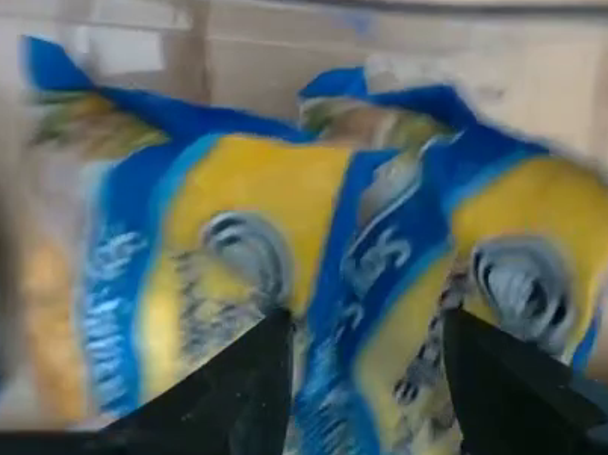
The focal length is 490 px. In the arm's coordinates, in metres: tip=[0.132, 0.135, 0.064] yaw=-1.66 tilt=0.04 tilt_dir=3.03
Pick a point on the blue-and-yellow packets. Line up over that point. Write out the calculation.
Blue-and-yellow packets: at (300, 271)
Spot straight below the gripper: (374, 327)
Error right in the image ≈ -0.016 m
Error up in the image ≈ 0.013 m
Image right, in the arm's axes = (cos(yaw), sin(yaw)) = (cos(-1.66), sin(-1.66)) = (-0.089, -0.996)
Image up, in the arm's axes = (-sin(yaw), cos(yaw)) = (0.996, -0.089)
Move = error right × image right + error up × image up = -0.016 × (-0.089, -0.996) + 0.013 × (0.996, -0.089) = (0.014, 0.015) m
Goal = tip + move = (0.132, 0.135) + (0.014, 0.015) = (0.146, 0.150) m
Length of the move = √(0.014² + 0.015²) = 0.021 m
Lined up already (within 0.02 m)? 0.021 ≥ 0.02, so no
